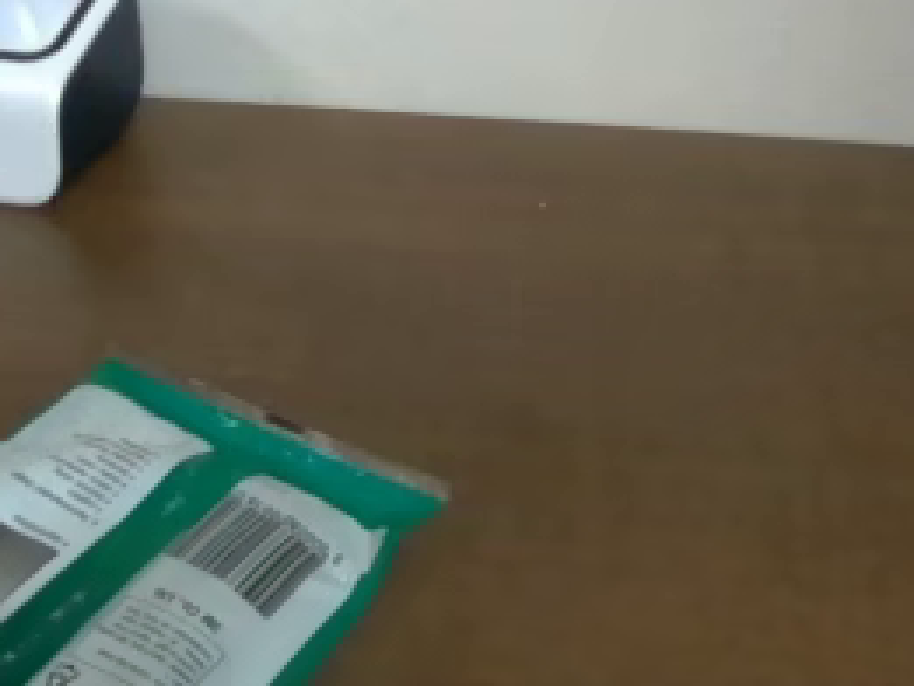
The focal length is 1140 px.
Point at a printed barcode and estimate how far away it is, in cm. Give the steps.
Position in the image: (250, 547)
Edges: (227, 583), (277, 512)
Span in pixels = sqrt((277 - 227)^2 + (583 - 512)^2) = 87 px
Actual span: about 2.6 cm
Depth = focal length * actual span / span in pixels = 1140 * 2.6 / 87 = 34.1 cm
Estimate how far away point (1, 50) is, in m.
0.52
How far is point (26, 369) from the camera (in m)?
0.42
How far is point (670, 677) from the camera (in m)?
0.30
